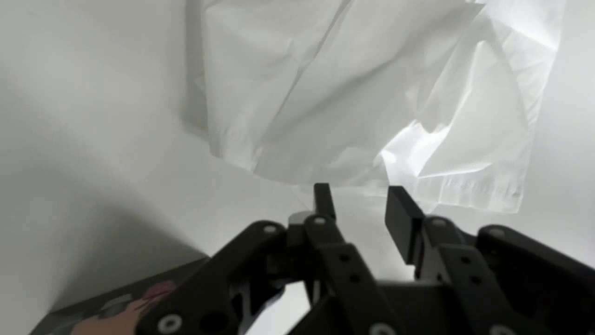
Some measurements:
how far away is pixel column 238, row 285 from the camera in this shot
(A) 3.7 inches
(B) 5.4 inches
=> (A) 3.7 inches
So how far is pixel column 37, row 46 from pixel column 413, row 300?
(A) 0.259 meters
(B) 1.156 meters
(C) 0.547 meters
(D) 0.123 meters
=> (A) 0.259 meters
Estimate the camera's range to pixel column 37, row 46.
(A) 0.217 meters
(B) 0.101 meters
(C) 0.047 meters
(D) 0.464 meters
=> (A) 0.217 meters
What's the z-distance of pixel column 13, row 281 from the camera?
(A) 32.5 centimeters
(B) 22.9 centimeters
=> (B) 22.9 centimeters
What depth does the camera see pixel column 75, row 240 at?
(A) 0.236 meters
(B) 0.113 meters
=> (A) 0.236 meters
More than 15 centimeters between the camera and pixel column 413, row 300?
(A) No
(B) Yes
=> (A) No
